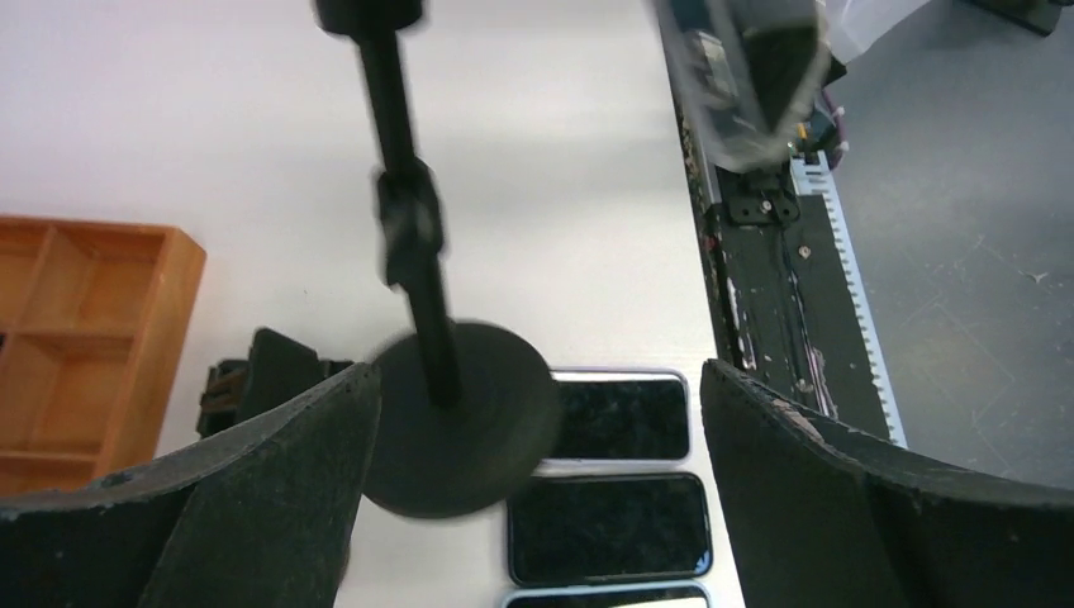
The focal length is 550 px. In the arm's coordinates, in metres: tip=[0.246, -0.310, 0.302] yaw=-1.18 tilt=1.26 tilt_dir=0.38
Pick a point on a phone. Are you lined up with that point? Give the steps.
Phone: pixel (613, 528)
Where the gripper would land if lowered vertically: (532, 434)
Gap right in the image ≈ 0.063 m
Gap up in the image ≈ -0.044 m
Image right, in the arm's axes = (cos(yaw), sin(yaw)) = (cos(-1.18), sin(-1.18)) = (0.381, -0.925)
Image up, in the arm's axes = (-sin(yaw), cos(yaw)) = (0.925, 0.381)
Move = gap right · image right + gap up · image up = 0.063 · (0.381, -0.925) + (-0.044) · (0.925, 0.381) = (-0.017, -0.075) m
New position = tip + move = (0.246, -0.310) + (-0.017, -0.075) = (0.229, -0.385) m
Distance to move = √((-0.017)² + (-0.075)²) = 0.077 m
Lined up (within 0.02 m)? 0.077 ≥ 0.02, so no
